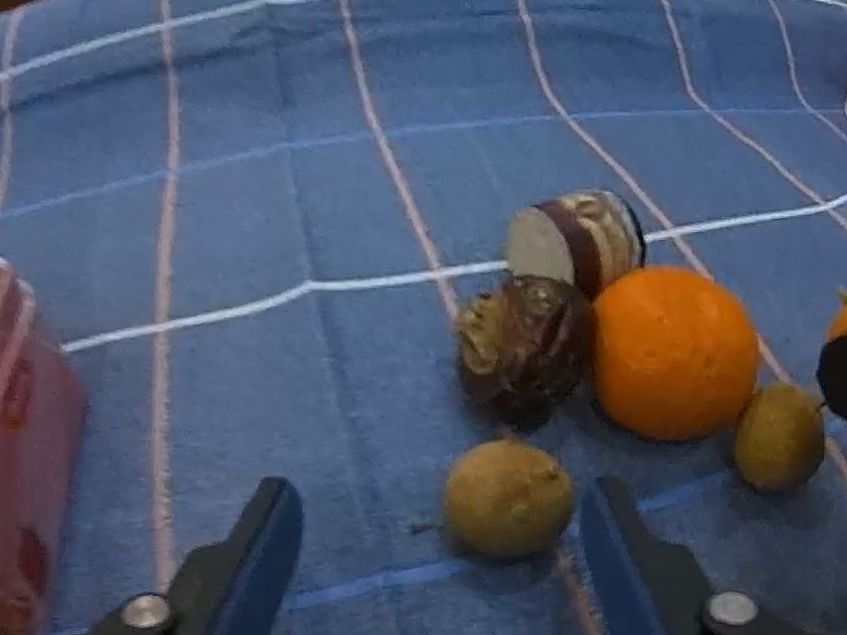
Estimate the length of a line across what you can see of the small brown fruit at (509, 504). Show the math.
Real size ≈ 2.6 cm
Opposite edges: (509, 438), (509, 561)
Size in pixels = 561 - 438 = 123 px
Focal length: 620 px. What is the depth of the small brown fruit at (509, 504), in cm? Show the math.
Depth = focal length × real size / size in pixels = 620 × 2.6 / 123 = 13.1 cm
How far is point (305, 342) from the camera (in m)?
0.172
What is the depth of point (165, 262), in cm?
19.4
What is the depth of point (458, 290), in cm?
18.9
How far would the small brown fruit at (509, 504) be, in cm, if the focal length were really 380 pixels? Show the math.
Depth = focal length × real size / size in pixels = 380 × 2.6 / 123 = 8.0 cm
